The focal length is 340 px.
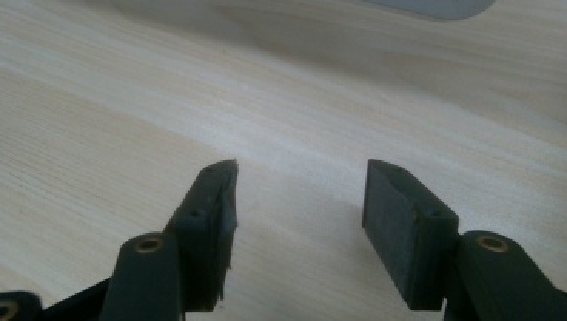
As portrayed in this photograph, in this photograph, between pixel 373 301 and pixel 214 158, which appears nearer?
pixel 373 301

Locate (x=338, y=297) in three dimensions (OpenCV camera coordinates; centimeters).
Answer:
(1.9, 4.8, 11.8)

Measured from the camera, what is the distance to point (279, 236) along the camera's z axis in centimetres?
12.7

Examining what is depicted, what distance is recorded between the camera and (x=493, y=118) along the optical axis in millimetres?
134

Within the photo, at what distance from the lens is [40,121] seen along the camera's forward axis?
159 mm

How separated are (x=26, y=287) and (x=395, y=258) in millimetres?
143

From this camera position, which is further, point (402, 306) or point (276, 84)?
point (276, 84)

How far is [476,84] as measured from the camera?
0.139 metres

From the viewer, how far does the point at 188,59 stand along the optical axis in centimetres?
16.0

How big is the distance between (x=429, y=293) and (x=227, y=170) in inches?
2.31

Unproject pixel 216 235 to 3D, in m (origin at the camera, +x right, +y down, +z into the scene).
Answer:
(-0.015, 0.017, 0.074)

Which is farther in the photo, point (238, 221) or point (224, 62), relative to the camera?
point (224, 62)

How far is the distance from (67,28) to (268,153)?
137mm

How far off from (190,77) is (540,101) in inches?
5.78

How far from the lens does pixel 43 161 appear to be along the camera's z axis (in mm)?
150

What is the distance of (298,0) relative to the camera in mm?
165

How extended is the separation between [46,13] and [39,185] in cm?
10.5

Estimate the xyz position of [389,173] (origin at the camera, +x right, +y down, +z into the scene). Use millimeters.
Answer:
(28, 4, 90)

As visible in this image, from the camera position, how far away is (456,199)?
0.125 meters

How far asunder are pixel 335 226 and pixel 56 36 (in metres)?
0.177

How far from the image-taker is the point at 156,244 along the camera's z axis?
0.066 metres
